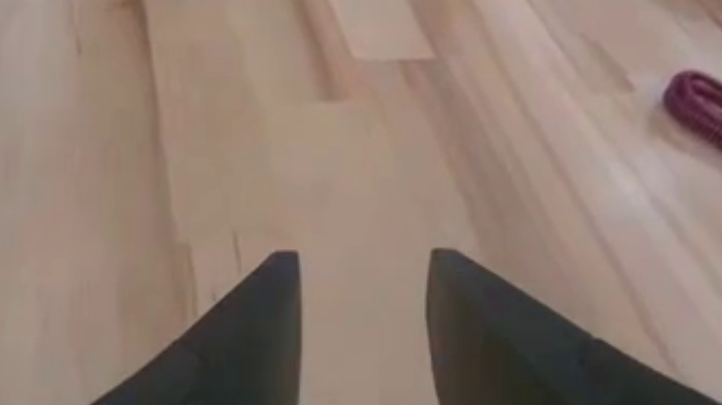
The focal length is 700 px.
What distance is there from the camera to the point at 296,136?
28.7 cm

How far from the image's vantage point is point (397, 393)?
22.5 cm

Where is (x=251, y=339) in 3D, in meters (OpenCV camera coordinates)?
(-0.012, 0.014, 0.074)

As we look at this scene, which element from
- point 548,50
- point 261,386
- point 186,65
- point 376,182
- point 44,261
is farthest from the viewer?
point 548,50

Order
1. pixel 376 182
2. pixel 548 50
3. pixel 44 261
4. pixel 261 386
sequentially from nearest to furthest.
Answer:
pixel 261 386
pixel 44 261
pixel 376 182
pixel 548 50

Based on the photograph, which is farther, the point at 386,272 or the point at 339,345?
the point at 386,272

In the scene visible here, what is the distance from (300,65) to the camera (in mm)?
318

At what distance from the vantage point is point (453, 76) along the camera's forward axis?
1.092 feet

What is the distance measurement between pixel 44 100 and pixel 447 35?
0.640 ft

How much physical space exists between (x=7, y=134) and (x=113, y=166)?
0.144 feet

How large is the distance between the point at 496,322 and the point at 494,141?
0.235 metres

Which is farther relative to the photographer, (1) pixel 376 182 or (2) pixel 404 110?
(2) pixel 404 110

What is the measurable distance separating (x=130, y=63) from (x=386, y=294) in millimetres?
151

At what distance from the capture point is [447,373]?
0.097 meters

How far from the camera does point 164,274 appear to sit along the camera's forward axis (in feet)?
0.768

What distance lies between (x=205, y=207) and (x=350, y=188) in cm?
5.7

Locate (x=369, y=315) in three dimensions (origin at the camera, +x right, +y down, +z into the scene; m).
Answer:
(0.002, 0.038, 0.241)

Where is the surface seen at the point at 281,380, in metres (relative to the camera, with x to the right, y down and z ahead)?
(-0.009, 0.018, 0.074)

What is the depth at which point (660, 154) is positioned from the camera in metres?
0.325

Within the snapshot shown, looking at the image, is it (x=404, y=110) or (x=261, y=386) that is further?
(x=404, y=110)

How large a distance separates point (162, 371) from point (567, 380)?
3.9cm

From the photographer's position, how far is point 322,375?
8.80 inches

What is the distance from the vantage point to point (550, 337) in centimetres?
7.8
